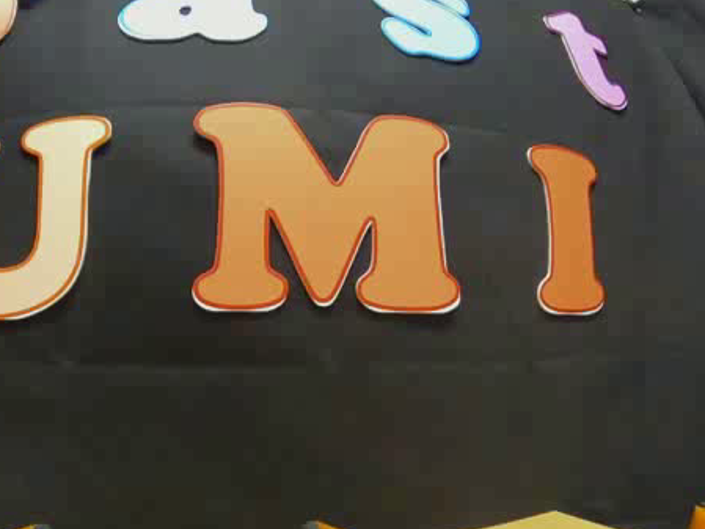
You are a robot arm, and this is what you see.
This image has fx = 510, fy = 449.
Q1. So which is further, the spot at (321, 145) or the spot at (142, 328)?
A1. the spot at (321, 145)

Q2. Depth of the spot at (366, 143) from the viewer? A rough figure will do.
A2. about 73 cm

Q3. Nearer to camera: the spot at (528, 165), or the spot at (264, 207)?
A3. the spot at (264, 207)

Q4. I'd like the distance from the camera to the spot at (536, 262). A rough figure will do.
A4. about 76 cm

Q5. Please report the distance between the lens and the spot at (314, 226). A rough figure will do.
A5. about 68 cm

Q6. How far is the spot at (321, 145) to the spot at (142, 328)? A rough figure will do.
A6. about 39 cm

